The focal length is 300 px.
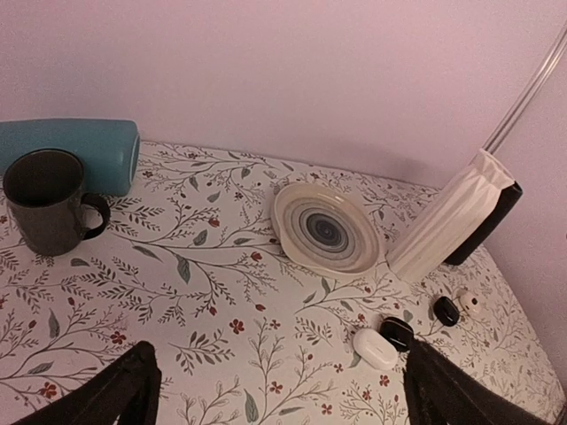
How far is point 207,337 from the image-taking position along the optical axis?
0.29 meters

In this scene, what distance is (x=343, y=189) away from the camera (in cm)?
59.4

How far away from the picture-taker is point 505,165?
69.5 centimetres

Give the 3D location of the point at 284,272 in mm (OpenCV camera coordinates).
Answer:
(5, 84, 392)

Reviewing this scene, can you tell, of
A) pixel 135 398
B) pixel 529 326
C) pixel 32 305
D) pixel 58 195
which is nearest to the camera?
pixel 135 398

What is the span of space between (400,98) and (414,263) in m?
0.33

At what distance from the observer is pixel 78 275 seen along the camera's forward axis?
27.2 centimetres

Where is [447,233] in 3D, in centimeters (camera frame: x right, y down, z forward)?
(24.2, 3.6, 39.2)

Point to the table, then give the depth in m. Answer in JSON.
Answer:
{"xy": [283, 390], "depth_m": 0.277}

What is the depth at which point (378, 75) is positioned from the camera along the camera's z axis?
0.50 m

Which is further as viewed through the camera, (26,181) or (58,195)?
(58,195)

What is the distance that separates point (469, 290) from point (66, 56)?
82.8 centimetres

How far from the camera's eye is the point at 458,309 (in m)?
0.47

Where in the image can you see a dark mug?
[49,202]

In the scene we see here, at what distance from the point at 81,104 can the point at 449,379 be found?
524 mm

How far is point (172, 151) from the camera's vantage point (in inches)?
18.66

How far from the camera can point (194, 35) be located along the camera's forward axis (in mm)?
372

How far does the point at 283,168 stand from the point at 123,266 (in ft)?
1.14

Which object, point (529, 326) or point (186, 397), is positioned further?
point (529, 326)
